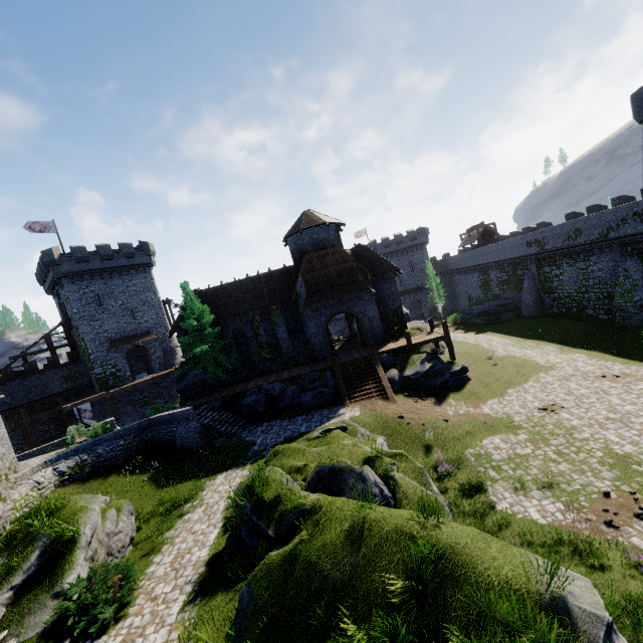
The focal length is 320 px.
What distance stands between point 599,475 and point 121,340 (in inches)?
1772

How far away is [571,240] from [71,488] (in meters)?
46.2

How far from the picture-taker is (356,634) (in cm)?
596

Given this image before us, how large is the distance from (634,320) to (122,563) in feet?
125

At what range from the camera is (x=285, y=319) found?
3030cm

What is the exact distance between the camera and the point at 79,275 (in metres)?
37.8

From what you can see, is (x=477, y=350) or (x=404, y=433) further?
(x=477, y=350)

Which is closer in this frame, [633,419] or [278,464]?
[278,464]

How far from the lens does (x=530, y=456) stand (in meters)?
14.5

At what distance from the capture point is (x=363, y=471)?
11562 millimetres

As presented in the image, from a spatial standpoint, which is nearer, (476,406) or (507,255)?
(476,406)

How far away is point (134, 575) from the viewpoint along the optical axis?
9.68 meters

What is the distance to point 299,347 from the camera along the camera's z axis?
3025cm

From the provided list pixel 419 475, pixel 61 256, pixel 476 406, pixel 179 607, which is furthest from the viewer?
pixel 61 256

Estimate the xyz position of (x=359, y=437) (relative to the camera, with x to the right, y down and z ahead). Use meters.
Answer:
(1.94, 5.98, 16.58)

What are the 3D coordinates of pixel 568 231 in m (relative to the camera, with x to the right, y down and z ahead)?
(25.39, -9.26, 33.09)

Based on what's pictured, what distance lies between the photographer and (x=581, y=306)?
34.7 m

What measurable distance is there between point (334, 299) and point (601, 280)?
1059 inches

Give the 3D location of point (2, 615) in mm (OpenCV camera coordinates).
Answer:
(-8635, 7955, 8703)

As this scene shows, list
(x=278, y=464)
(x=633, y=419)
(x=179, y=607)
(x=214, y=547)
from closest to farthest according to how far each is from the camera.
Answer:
(x=179, y=607) → (x=214, y=547) → (x=278, y=464) → (x=633, y=419)

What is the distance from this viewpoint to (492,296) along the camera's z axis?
45562mm

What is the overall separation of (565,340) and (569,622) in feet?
94.9

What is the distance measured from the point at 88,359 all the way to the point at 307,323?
28364 mm
